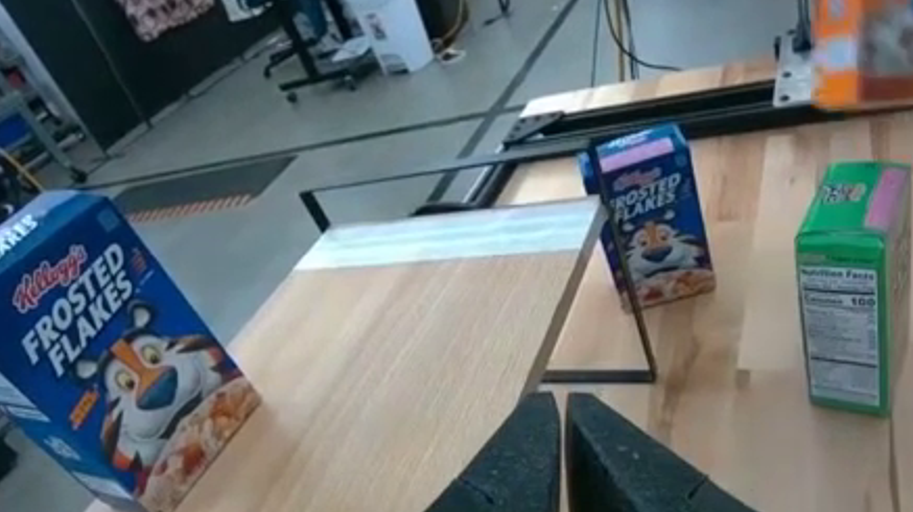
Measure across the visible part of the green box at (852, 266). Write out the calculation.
Physical size ≈ 13.6 cm
Endpoints: (849, 407), (855, 161)
Apparent size = √((855 − 849)² + (407 − 161)²) = 246 px
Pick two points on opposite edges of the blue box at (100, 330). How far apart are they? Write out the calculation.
Physical size ≈ 7.7 cm
Endpoints: (20, 423), (157, 266)
Apparent size = √((157 − 20)² + (423 − 266)²) = 208 px
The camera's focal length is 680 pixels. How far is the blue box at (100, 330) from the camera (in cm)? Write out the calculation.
Depth = focal length × physical size ÷ apparent size = 680 × 7.7 ÷ 208 = 25.2 cm
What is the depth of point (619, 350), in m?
0.490
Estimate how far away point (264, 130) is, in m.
4.144
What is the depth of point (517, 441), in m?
0.085
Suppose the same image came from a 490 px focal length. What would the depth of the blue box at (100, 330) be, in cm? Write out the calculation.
Depth = focal length × physical size ÷ apparent size = 490 × 7.7 ÷ 208 = 18.1 cm
